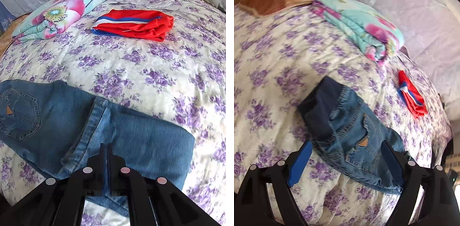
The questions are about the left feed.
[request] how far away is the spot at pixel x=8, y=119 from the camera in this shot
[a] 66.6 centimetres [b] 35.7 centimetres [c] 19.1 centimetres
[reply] [c] 19.1 centimetres
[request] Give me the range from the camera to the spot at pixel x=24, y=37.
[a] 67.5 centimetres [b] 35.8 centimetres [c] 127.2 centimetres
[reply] [b] 35.8 centimetres
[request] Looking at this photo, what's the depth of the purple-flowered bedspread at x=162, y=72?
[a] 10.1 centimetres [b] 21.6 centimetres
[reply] [b] 21.6 centimetres
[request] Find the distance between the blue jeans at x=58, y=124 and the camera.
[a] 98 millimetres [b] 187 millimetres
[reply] [b] 187 millimetres
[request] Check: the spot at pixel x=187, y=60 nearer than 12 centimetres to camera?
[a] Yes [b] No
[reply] [b] No
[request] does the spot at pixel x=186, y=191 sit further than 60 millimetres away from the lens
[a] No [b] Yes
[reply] [b] Yes
